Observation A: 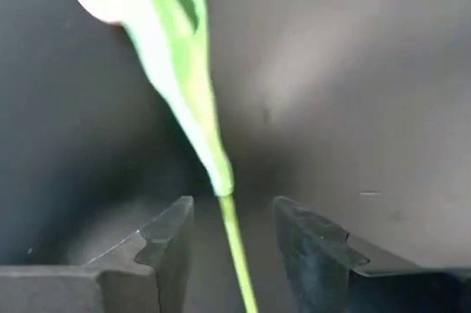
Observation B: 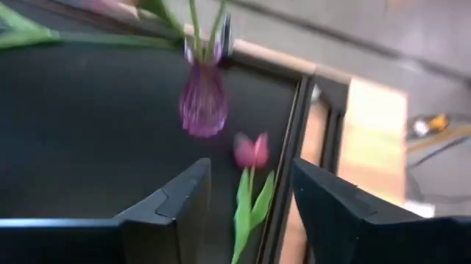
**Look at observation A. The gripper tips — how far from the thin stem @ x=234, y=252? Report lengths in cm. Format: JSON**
{"answer_cm": 3.4}

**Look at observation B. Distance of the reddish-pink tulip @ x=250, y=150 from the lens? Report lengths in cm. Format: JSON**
{"answer_cm": 31.9}

